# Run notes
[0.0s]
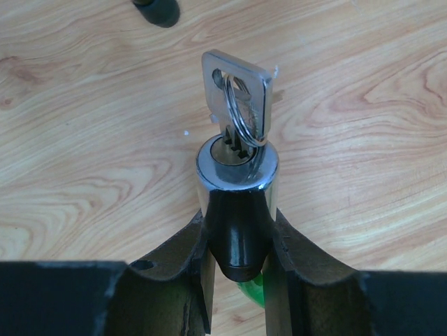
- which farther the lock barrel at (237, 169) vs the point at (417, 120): point at (417, 120)
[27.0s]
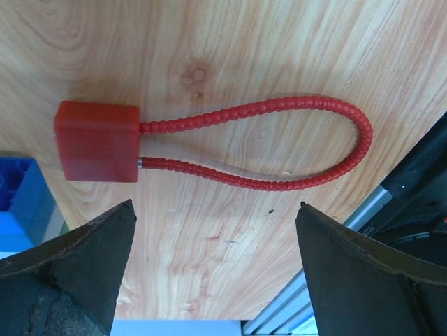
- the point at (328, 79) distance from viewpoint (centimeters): 12.2
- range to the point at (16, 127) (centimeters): 13.2
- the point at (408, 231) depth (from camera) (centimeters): 19.6
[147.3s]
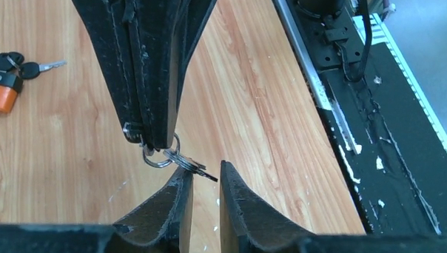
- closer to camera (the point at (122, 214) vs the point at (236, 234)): point at (236, 234)
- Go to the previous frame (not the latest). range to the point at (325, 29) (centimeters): 10.6
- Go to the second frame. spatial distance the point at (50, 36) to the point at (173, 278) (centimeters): 22.3
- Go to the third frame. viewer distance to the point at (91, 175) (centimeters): 32.8
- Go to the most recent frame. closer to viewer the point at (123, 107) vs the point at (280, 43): point at (123, 107)
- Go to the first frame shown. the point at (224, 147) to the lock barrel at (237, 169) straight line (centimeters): 0.7
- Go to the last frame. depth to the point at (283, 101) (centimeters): 38.1
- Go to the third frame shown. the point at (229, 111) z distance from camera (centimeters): 37.0
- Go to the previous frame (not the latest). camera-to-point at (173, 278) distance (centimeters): 27.2
